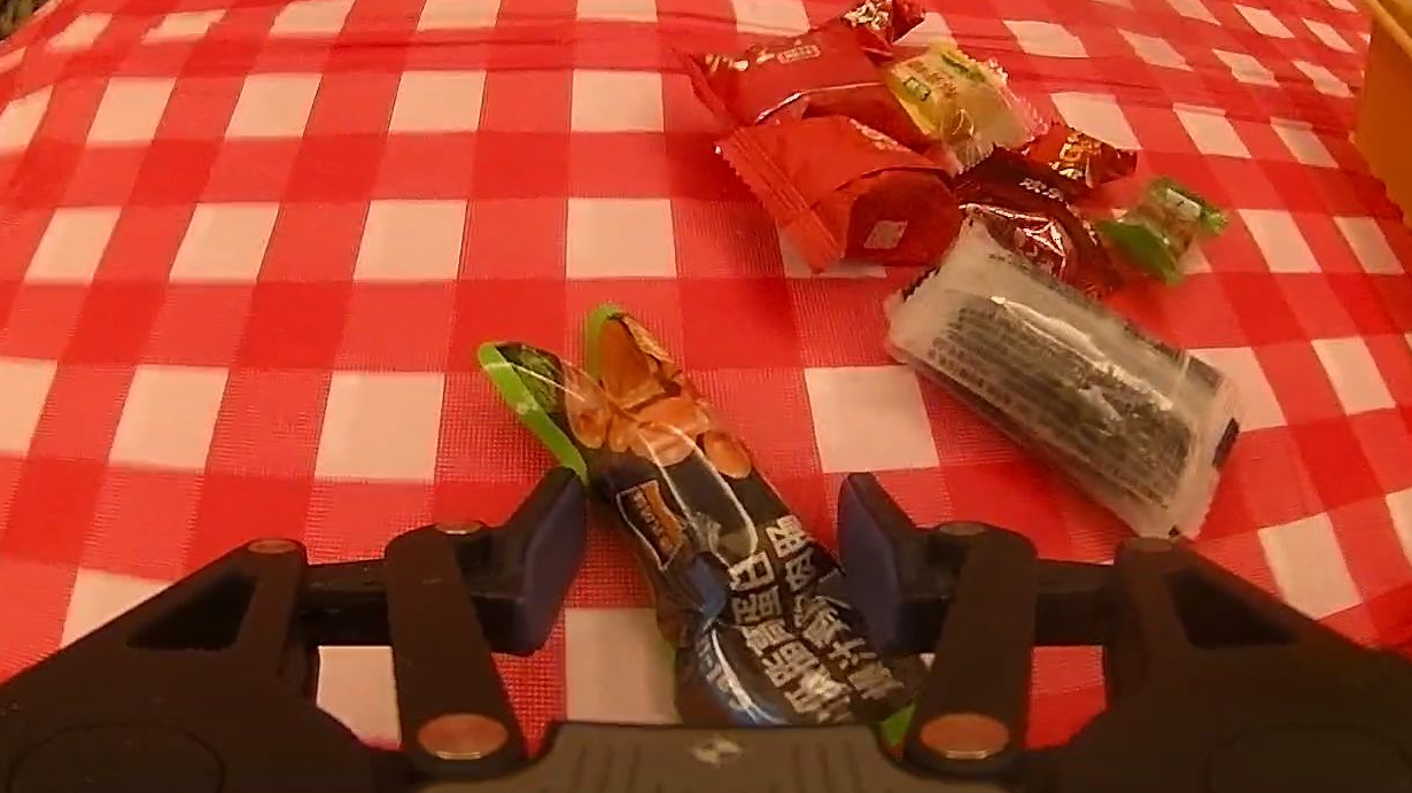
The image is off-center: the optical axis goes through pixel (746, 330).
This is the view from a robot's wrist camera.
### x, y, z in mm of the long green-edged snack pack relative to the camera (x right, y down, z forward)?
(6, 52, 130)

